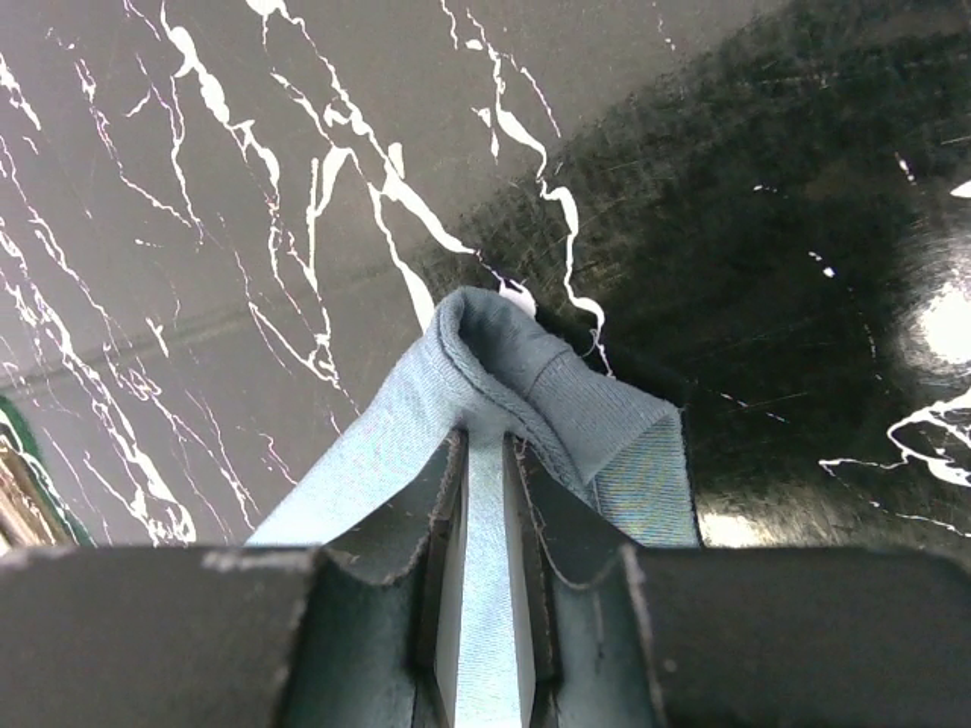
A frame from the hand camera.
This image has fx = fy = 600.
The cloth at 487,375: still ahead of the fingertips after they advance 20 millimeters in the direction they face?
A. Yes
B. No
B
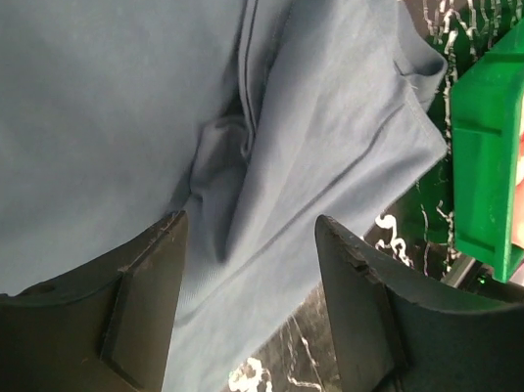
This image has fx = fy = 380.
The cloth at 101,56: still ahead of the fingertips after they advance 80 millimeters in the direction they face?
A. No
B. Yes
A
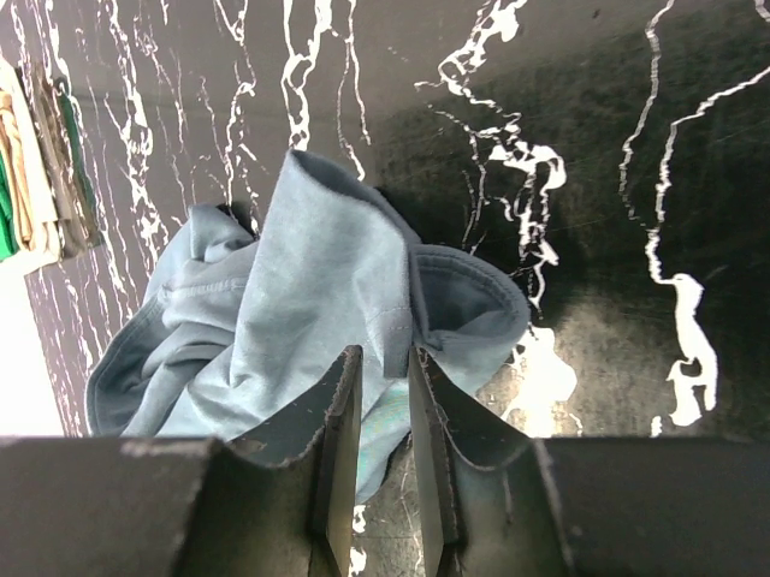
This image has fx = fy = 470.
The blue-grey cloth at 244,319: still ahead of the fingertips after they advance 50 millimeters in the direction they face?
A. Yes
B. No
B
